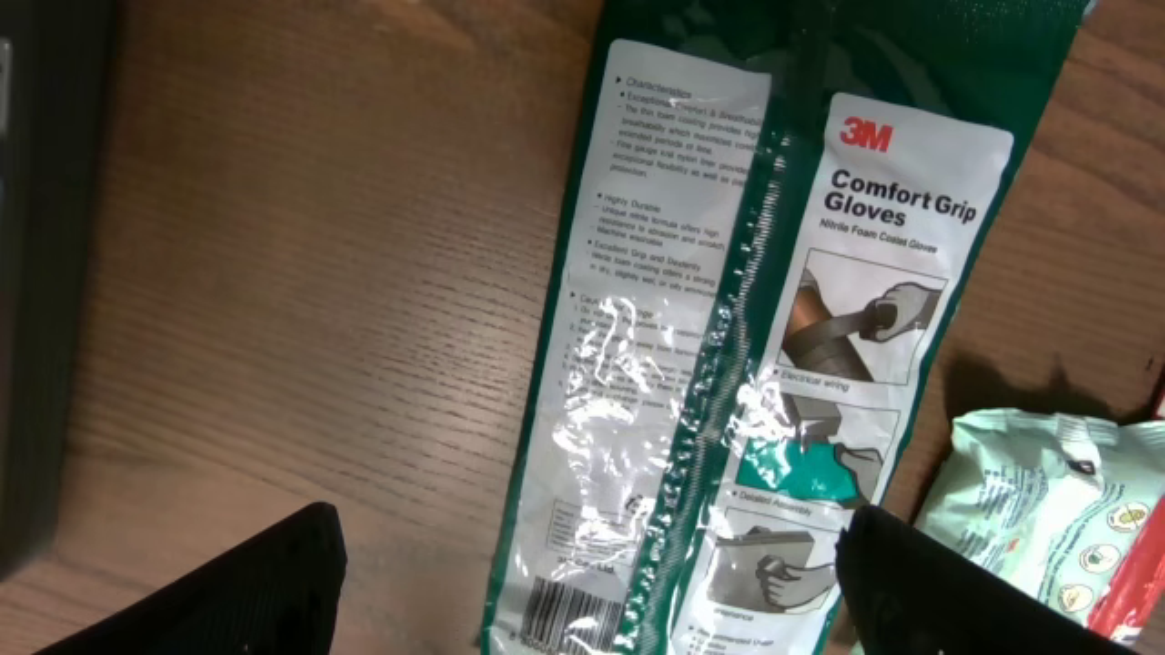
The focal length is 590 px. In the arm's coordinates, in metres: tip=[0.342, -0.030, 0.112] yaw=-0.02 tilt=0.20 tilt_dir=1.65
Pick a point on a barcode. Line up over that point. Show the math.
Barcode: pixel (568, 619)
Where the gripper would land: (590, 347)
Error right in the image ≈ -0.007 m
Error up in the image ≈ -0.111 m
Image right, in the arm's axes = (cos(yaw), sin(yaw)) = (cos(-0.02), sin(-0.02)) = (1.000, -0.020)
Image up, in the arm's axes = (-sin(yaw), cos(yaw)) = (0.020, 1.000)
Move = error right · image right + error up · image up = -0.007 · (1.000, -0.020) + (-0.111) · (0.020, 1.000) = (-0.009, -0.111) m
Goal = tip + move = (0.342, -0.030) + (-0.009, -0.111) = (0.333, -0.141) m
Distance to move = √((-0.009)² + (-0.111)²) = 0.111 m
Lined up before moving (within 0.02 m)? 0.111 ≥ 0.02, so no
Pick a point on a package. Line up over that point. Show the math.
Package: pixel (807, 128)
Where the gripper would land: (590, 347)
Error right in the image ≈ 0.065 m
Error up in the image ≈ 0.070 m
Image right, in the arm's axes = (cos(yaw), sin(yaw)) = (cos(-0.02), sin(-0.02)) = (1.000, -0.020)
Image up, in the arm's axes = (-sin(yaw), cos(yaw)) = (0.020, 1.000)
Move = error right · image right + error up · image up = 0.065 · (1.000, -0.020) + 0.070 · (0.020, 1.000) = (0.066, 0.069) m
Goal = tip + move = (0.342, -0.030) + (0.066, 0.069) = (0.408, 0.039) m
Distance to move = √(0.066² + 0.069²) = 0.095 m
Lined up before moving (within 0.02 m)? 0.095 ≥ 0.02, so no
